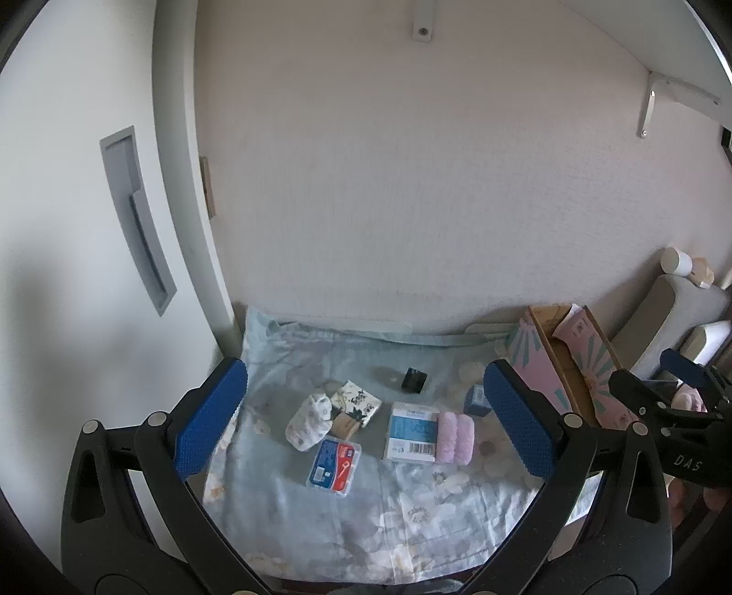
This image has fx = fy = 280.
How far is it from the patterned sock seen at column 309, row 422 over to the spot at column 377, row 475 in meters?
0.129
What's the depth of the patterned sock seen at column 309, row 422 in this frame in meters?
0.366
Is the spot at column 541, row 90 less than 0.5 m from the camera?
yes
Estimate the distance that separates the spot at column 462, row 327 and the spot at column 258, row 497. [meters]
0.461
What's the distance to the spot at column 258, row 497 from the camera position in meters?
0.294
